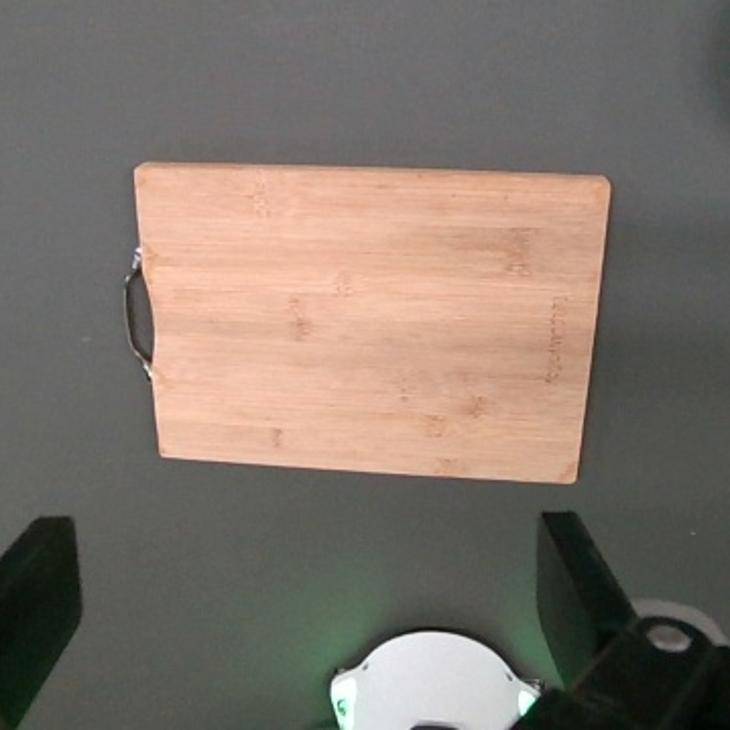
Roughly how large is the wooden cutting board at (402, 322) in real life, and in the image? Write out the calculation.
Actual span ≈ 32.6 cm
Opposite edges: (151, 312), (594, 330)
Apparent span = √((594 − 151)² + (330 − 312)²) = 443 px
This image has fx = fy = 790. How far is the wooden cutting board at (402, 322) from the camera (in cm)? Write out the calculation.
Distance = focal length × actual span ÷ apparent span = 790 × 32.6 ÷ 443 = 58.1 cm
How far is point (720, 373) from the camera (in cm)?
57.6
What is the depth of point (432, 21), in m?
0.52
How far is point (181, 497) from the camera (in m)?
0.66
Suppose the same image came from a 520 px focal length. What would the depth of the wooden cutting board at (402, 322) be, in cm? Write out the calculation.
Distance = focal length × actual span ÷ apparent span = 520 × 32.6 ÷ 443 = 38.3 cm
